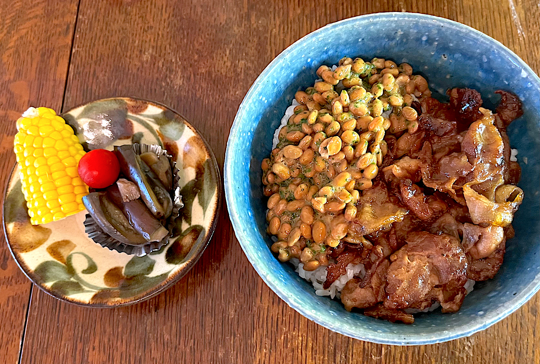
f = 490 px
> The corn on the cob piece: how long (cm)?
It's 7.7 cm long.
> Longest side of the cooked eggplant slice at (x=139, y=178) — how long (cm)?
I'd say 5.2 cm.
> The pleated foil liner less wide than 2.9 cm? (Y/N)
N.
> gripper aperture needed for the corn on the cob piece (cm)?
Best guess: 4.4 cm.
